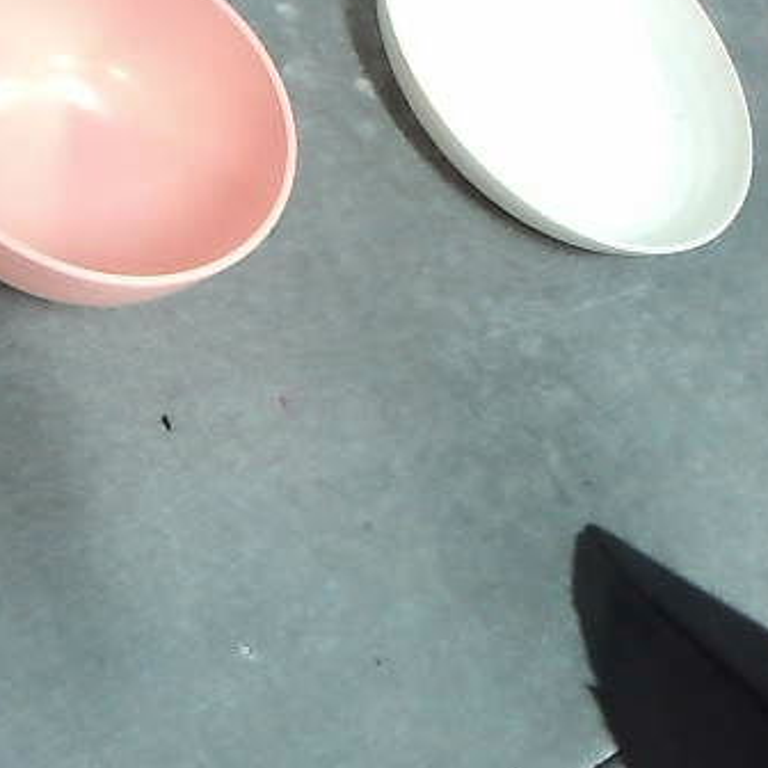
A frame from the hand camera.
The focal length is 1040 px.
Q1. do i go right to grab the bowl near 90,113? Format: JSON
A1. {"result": false}

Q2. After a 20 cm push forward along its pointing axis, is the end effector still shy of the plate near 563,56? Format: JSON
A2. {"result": true}

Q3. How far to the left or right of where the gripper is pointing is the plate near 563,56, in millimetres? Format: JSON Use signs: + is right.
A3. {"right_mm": 138}

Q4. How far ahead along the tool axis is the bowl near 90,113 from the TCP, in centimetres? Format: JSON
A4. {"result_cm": 24.5}

